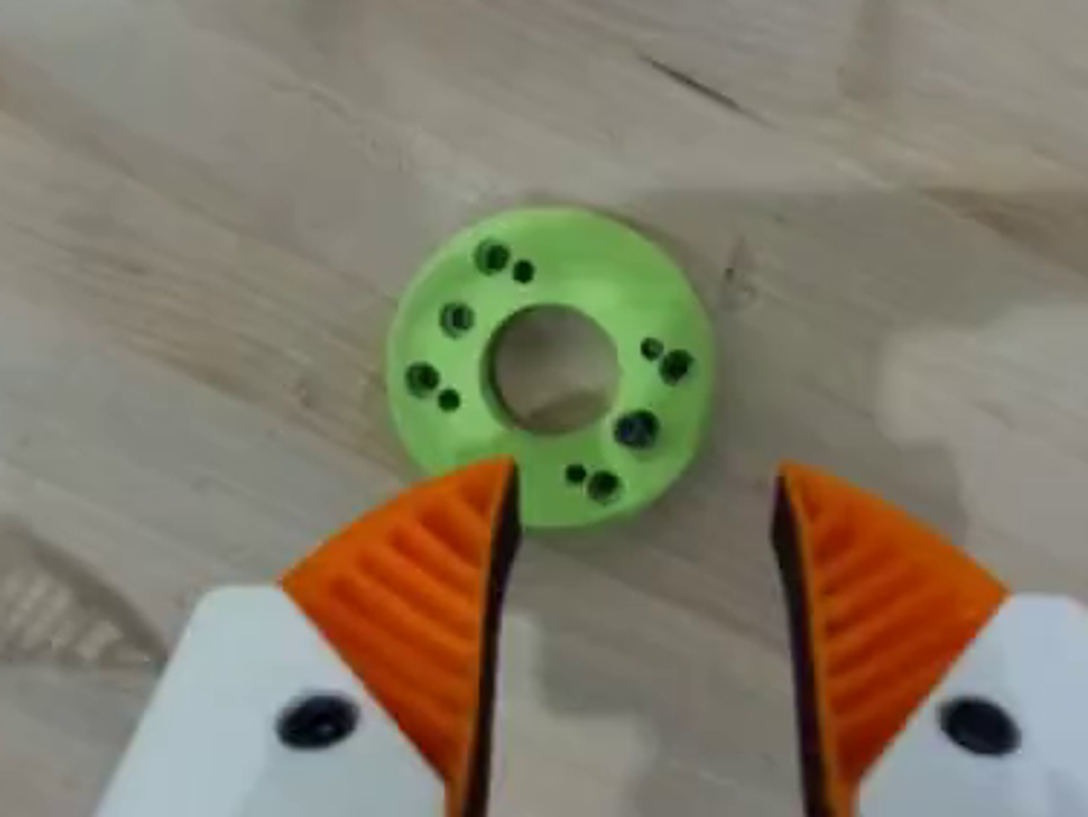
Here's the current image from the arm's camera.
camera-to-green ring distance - 28.6 centimetres
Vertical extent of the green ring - 2.1 centimetres
